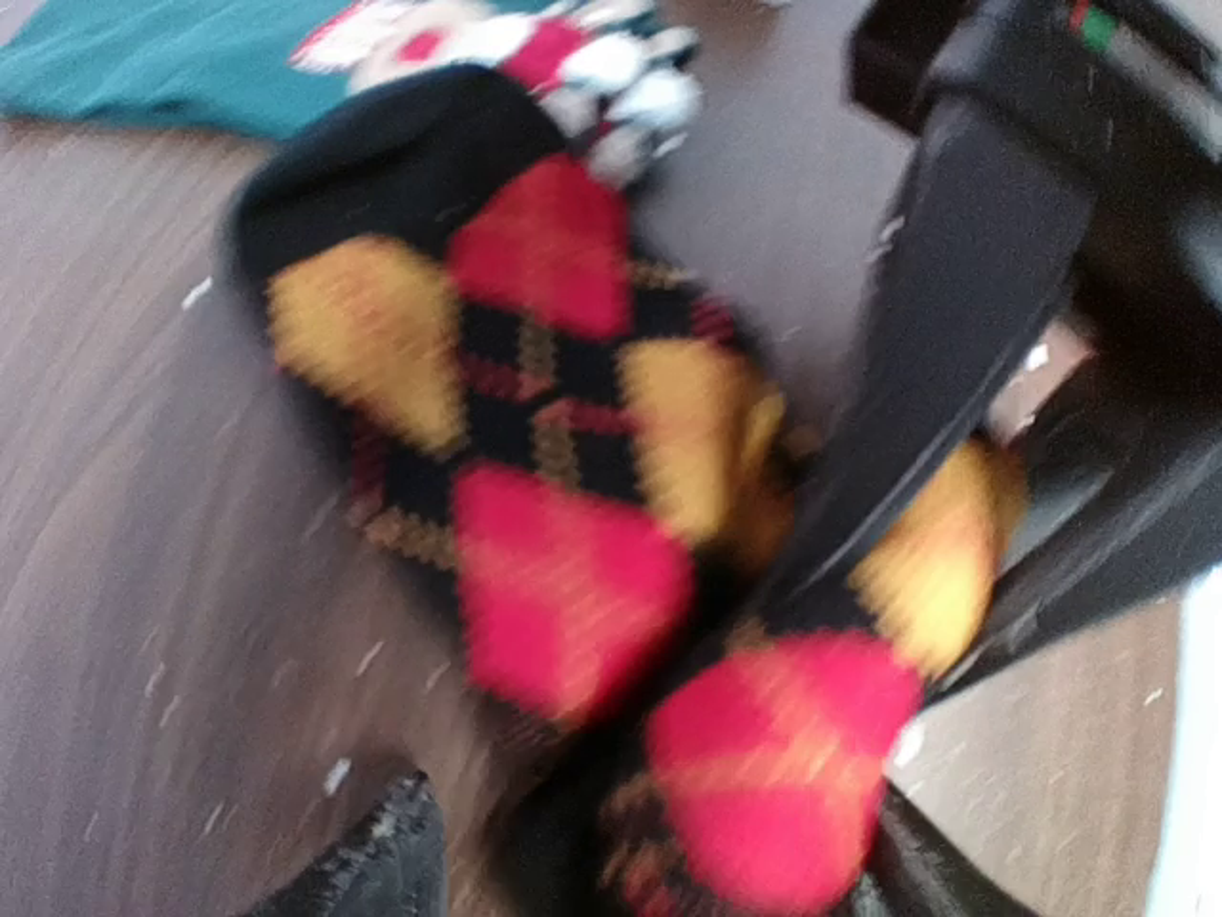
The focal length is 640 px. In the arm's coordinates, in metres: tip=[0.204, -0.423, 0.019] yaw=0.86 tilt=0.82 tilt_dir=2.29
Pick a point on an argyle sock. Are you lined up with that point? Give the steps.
Argyle sock: at (739, 810)
Going straight down, the gripper lands at: (634, 804)
Gap right in the image: about 0.007 m
Gap up in the image: about 0.004 m
Image right, in the arm's axes = (cos(yaw), sin(yaw)) = (cos(0.86), sin(0.86)) = (0.652, 0.758)
Image up, in the arm's axes = (-sin(yaw), cos(yaw)) = (-0.758, 0.652)
Move = gap right * image right + gap up * image up = 0.007 * (0.652, 0.758) + 0.004 * (-0.758, 0.652) = (0.002, 0.008) m
Target = tip + move = (0.204, -0.423) + (0.002, 0.008) = (0.206, -0.415) m
Length of the move = sqrt(0.002^2 + 0.008^2) = 0.008 m
Lined up (within 0.02 m)? 0.008 < 0.02, so yes
